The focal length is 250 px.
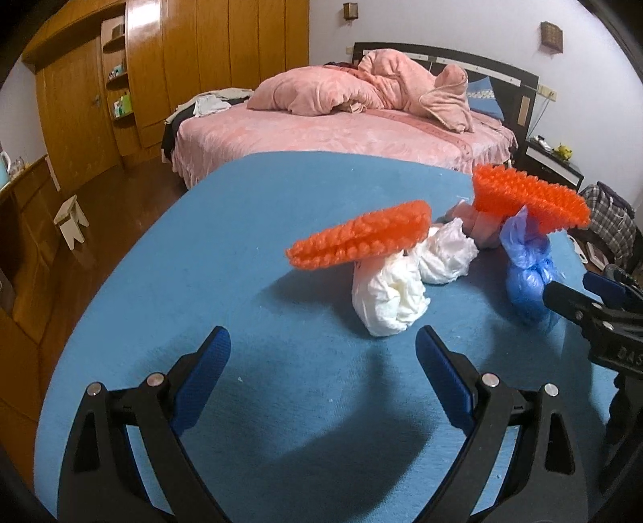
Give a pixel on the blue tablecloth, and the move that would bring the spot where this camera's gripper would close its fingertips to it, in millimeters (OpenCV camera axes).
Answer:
(241, 241), offset (-75, -55, 87)

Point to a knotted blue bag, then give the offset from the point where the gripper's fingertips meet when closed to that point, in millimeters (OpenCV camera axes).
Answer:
(527, 278), offset (153, -25, 9)

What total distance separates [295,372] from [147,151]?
117.67 inches

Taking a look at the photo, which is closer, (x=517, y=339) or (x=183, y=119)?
(x=517, y=339)

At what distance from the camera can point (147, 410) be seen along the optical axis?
4.8 centimetres

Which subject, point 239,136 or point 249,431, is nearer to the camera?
point 249,431

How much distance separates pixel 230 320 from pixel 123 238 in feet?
5.075

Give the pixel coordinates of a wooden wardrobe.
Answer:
(181,60)

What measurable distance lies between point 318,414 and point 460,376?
3.19 inches

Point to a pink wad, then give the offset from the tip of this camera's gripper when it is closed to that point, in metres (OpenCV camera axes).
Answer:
(480, 225), offset (0.146, -0.071, 0.064)

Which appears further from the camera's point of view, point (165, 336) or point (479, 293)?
point (479, 293)

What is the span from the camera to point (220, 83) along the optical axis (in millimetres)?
2089

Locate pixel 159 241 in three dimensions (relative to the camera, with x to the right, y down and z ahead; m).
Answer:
(-0.175, -0.025, 0.221)

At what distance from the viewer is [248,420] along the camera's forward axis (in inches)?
4.41

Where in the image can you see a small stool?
[72,219]

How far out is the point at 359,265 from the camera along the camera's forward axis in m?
0.136

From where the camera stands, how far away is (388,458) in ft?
0.316

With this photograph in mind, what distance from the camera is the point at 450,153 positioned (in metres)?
0.646

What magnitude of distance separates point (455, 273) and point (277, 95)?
1.004 meters

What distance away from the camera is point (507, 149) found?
3.670ft

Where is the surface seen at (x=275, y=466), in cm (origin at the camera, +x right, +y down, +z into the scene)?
(-2.5, 10.3, 9.4)

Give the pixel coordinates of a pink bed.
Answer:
(342,133)

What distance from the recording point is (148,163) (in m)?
2.053
